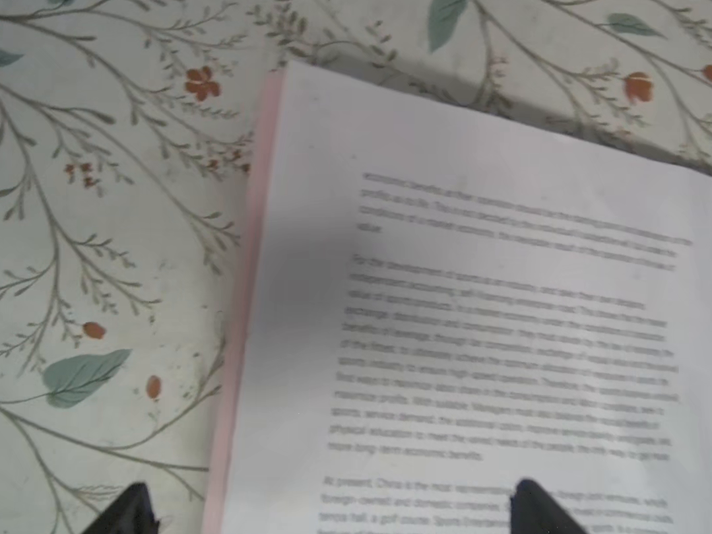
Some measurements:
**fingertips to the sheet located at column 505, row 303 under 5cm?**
no

